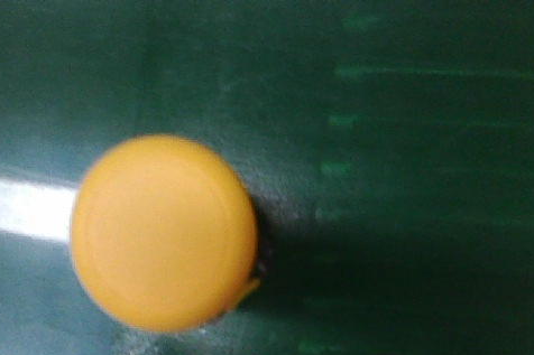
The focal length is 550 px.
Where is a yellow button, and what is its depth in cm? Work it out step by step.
Pixel: (164, 234)
Endpoints: (163, 136), (163, 330)
Apparent size = 330 − 136 = 194 px
True size ≈ 3.8 cm
Depth = focal length × true size ÷ apparent size = 550 × 3.8 ÷ 194 = 10.8 cm
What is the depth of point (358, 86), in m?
0.18
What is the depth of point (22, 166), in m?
0.19
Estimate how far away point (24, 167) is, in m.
0.19
